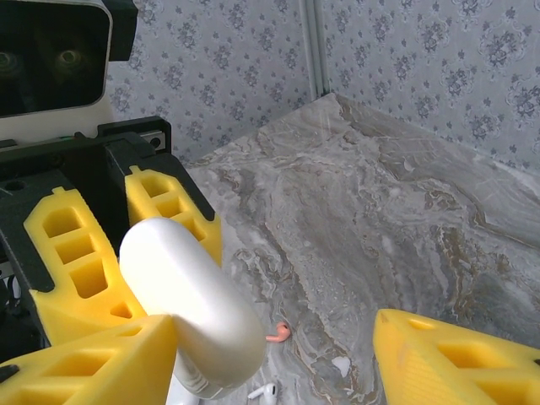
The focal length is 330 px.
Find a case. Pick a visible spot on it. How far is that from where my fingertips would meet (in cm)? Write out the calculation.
Where the fingertips would meet: pixel (274, 327), depth ≈ 9.3 cm
Case: pixel (190, 313), depth ≈ 9.1 cm
Ahead = object depth − fingertip depth = 9.1 − 9.3 = -0.2 cm
Right of the fingertips ≈ -2.3 cm
Down from the fingertips ≈ -0.5 cm
Straight-line distance = √(ahead² + right² + down²) = √((-0.2)² + (-2.3)² + (-0.5)²) = 2.4 cm
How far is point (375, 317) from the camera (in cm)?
39.1
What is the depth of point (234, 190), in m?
0.625
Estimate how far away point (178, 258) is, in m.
0.096
